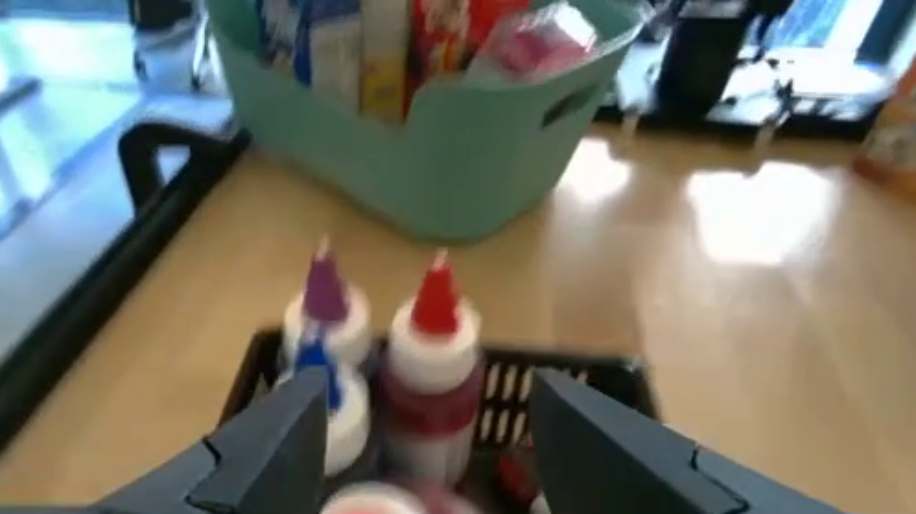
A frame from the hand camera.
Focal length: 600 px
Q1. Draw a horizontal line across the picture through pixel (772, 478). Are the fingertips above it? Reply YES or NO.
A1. YES

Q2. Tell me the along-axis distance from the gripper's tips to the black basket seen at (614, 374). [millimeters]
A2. approximately 111 mm

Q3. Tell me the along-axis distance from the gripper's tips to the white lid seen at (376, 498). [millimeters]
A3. approximately 24 mm

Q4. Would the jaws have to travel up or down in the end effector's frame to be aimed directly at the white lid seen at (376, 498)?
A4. down

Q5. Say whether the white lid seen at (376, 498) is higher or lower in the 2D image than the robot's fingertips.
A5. lower

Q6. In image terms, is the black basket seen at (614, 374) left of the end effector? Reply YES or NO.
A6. NO

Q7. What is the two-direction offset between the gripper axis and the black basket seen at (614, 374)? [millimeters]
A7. 84 mm right, then 55 mm down

